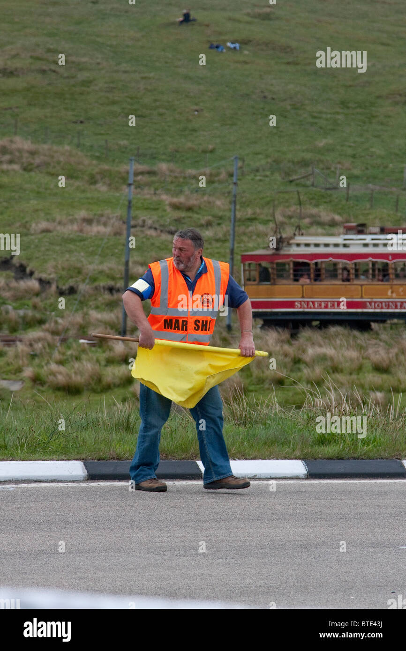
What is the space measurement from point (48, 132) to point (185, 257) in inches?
1745

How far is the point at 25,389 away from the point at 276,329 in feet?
26.5

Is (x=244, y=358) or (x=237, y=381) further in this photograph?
(x=237, y=381)

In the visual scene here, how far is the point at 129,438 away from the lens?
7941mm

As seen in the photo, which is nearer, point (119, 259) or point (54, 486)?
point (54, 486)

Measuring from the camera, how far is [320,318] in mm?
22188

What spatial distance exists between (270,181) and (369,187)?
4.93m

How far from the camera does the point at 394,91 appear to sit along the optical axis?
199 ft

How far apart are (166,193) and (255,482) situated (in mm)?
32685

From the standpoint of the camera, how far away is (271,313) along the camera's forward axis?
22266mm

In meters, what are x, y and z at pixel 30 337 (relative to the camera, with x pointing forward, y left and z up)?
(20.69, 4.33, -0.31)

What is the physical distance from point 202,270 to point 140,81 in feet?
185

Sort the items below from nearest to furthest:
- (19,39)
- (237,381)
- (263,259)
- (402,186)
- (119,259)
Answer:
(237,381) < (263,259) < (119,259) < (402,186) < (19,39)

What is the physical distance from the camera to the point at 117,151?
152 feet

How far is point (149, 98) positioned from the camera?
56.7 m

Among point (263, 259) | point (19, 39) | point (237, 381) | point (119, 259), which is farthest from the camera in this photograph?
point (19, 39)

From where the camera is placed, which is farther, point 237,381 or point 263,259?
point 263,259

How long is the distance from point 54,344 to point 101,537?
1543 cm

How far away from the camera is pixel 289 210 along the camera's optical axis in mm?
35719

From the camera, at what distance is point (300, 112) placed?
55062 millimetres

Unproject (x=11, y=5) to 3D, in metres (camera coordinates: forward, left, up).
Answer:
(78.50, 18.23, 30.54)

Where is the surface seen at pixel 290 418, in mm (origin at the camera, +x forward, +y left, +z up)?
(8984, -960, -1022)

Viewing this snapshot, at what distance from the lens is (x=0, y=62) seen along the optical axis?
2356 inches
